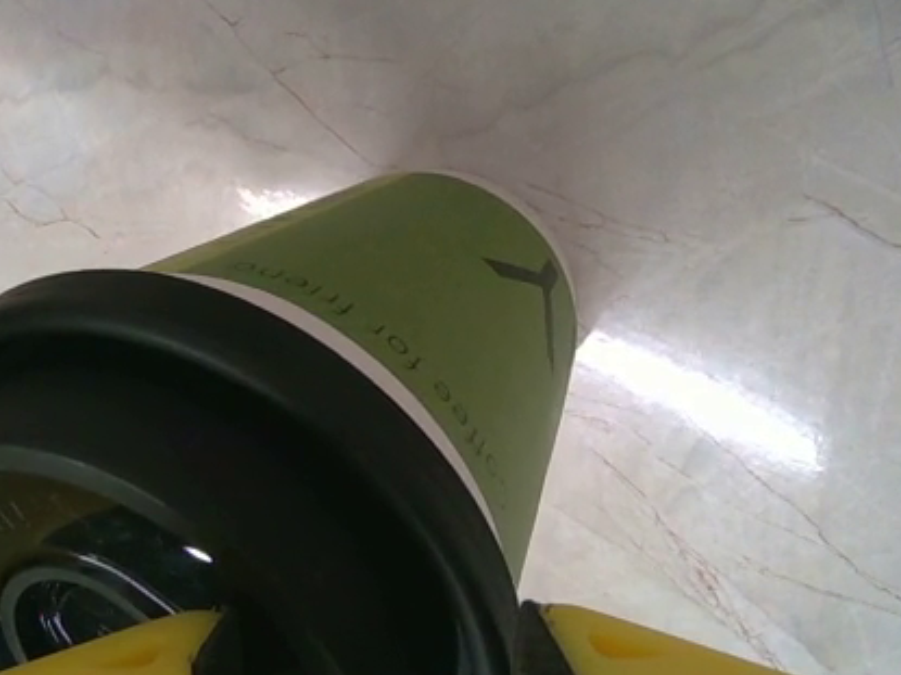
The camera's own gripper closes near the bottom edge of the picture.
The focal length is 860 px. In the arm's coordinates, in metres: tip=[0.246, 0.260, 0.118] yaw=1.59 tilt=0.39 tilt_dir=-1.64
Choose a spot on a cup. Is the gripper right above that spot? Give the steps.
Cup: pixel (417, 302)
Where the gripper would land: (376, 648)
Error right in the picture ≈ -0.009 m (measured parallel to the ground, though from here the point appears right of the landing spot)
Error up in the picture ≈ 0.024 m
Picture right, in the arm's axes = (cos(yaw), sin(yaw)) = (cos(1.59), sin(1.59)) = (-0.019, 1.000)
Picture up, in the arm's axes = (-sin(yaw), cos(yaw)) = (-1.000, -0.019)
Move = error right * picture right + error up * picture up = -0.009 * (-0.019, 1.000) + 0.024 * (-1.000, -0.019) = (-0.024, -0.009) m
Goal = tip + move = (0.246, 0.260) + (-0.024, -0.009) = (0.222, 0.251) m
Length of the move = sqrt((-0.024)^2 + (-0.009)^2) = 0.026 m
Lined up (within 0.02 m)? 0.026 >= 0.02, so no
